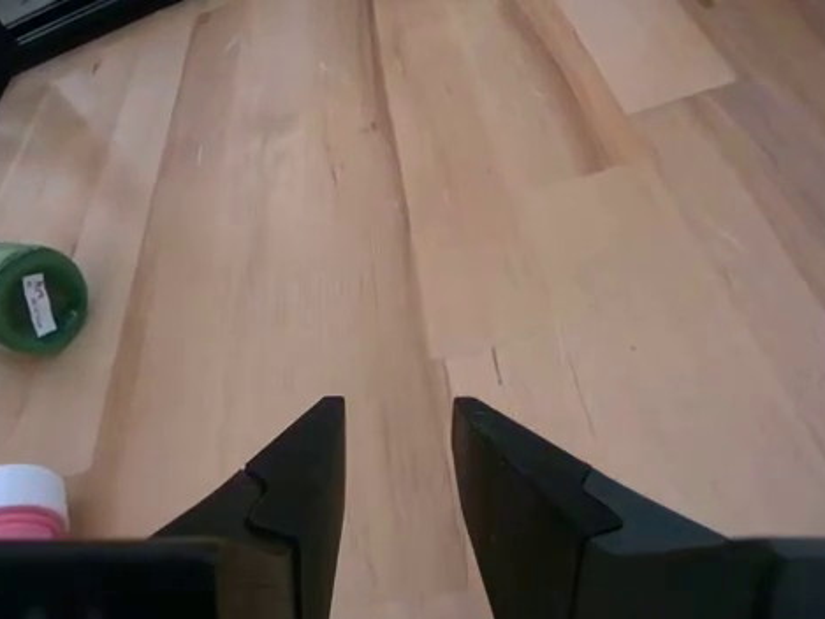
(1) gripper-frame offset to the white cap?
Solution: left 12.3cm, down 6.1cm, forward 6.0cm
